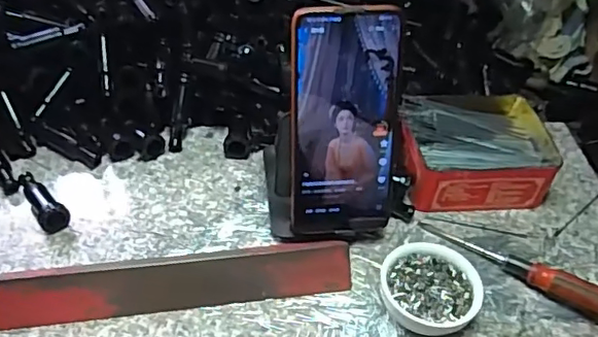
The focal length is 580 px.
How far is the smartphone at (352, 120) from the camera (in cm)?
41.7
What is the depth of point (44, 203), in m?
0.46
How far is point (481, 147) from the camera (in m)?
0.49
